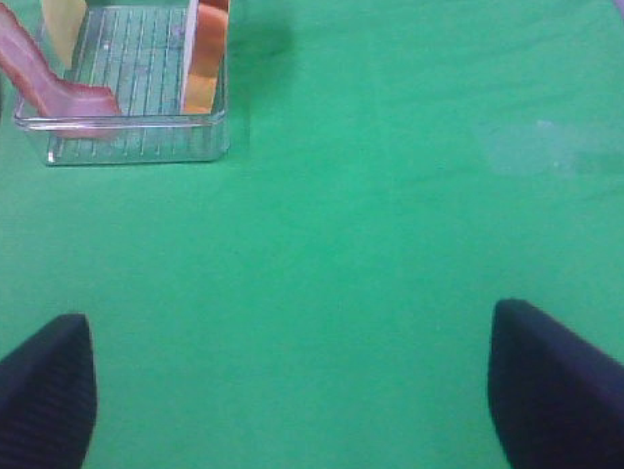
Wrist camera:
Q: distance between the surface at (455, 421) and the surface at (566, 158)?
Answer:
roughly 21.1 centimeters
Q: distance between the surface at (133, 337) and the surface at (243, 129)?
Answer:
roughly 17.1 centimeters
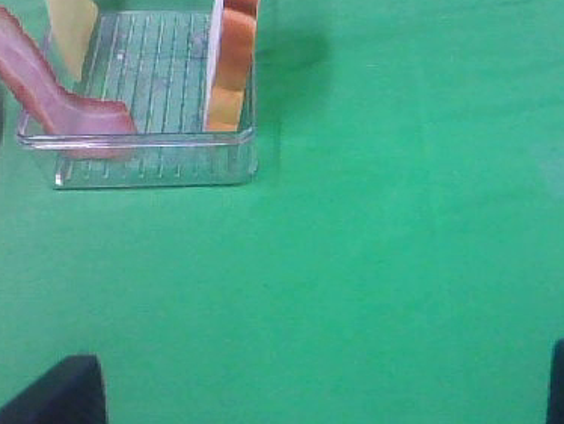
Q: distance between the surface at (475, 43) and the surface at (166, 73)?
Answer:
roughly 22.4 centimeters
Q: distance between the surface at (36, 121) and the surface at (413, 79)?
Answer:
roughly 24.9 centimeters
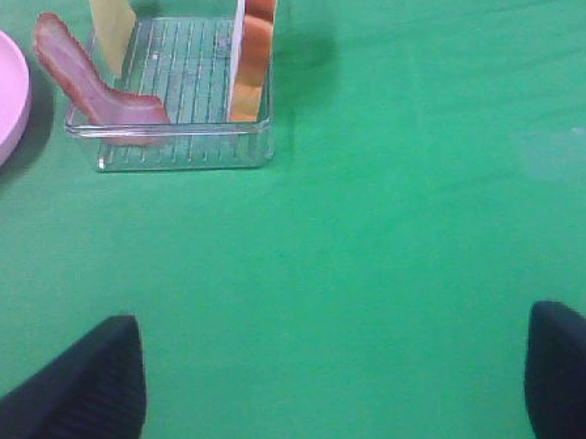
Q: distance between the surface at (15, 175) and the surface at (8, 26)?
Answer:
roughly 17.3 centimeters
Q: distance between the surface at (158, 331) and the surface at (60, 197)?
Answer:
roughly 12.7 centimeters
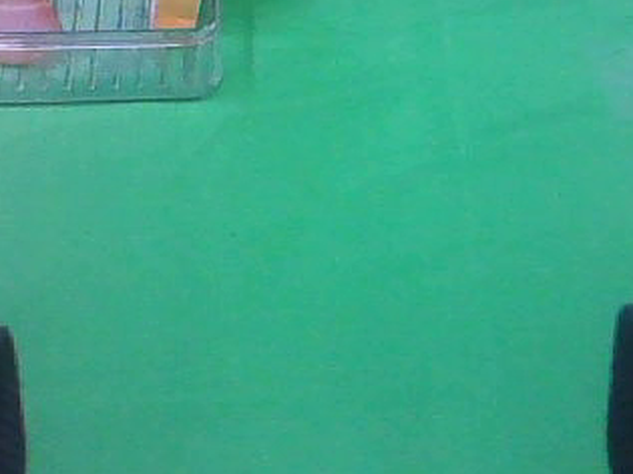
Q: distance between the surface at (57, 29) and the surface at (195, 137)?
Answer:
roughly 9.4 centimeters
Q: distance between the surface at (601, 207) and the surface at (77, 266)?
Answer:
roughly 22.0 centimeters
